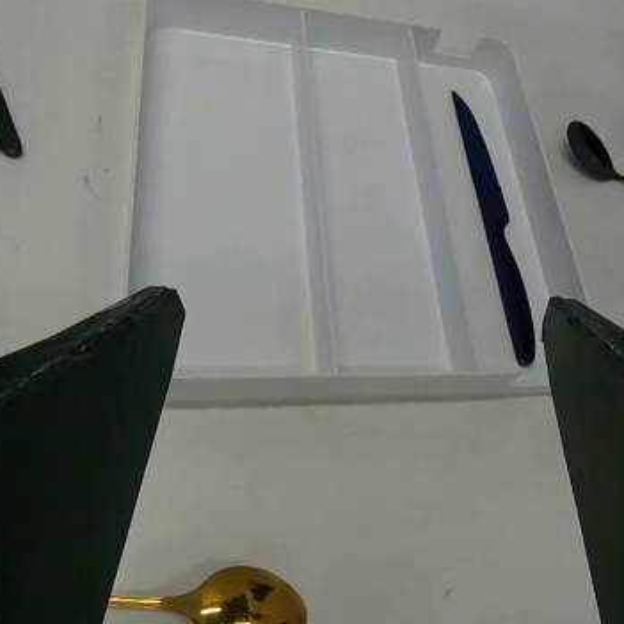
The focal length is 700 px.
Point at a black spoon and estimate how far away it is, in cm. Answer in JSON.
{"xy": [585, 144], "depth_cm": 52.1}
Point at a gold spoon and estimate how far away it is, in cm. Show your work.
Location: (246, 608)
Endpoints: (137, 608), (304, 608)
Size in pixels = 304 - 137 = 167 px
Real size: about 7.2 cm
Depth = focal length * real size / size in pixels = 700 * 7.2 / 167 = 30.2 cm
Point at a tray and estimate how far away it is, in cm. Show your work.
Location: (308, 216)
Endpoints: (136, 196), (553, 196)
Size in pixels = 553 - 136 = 417 px
Real size: about 26.5 cm
Depth = focal length * real size / size in pixels = 700 * 26.5 / 417 = 44.5 cm
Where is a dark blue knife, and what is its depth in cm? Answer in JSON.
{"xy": [489, 198], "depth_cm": 48.0}
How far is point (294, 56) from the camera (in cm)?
49.1
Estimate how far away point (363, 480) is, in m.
0.358
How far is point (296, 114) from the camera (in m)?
0.467
